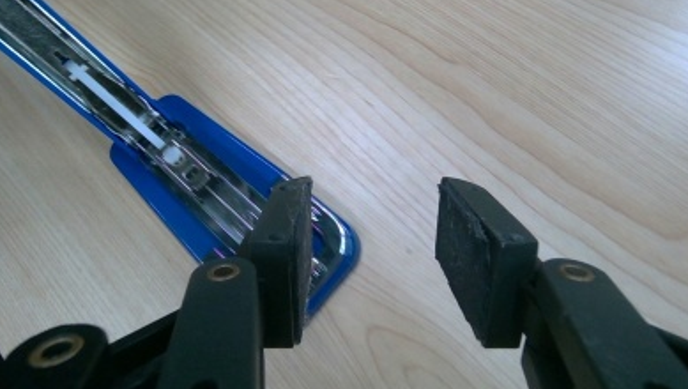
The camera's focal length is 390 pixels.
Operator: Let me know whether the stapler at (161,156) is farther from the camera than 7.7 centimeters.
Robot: Yep.
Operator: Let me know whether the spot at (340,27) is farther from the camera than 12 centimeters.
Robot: Yep.
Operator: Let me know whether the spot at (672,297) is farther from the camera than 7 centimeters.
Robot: Yep.
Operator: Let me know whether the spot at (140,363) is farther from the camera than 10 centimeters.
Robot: Nope.
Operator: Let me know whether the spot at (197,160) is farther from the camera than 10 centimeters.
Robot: Yep.
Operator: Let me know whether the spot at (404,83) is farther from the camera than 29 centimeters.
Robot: Nope.
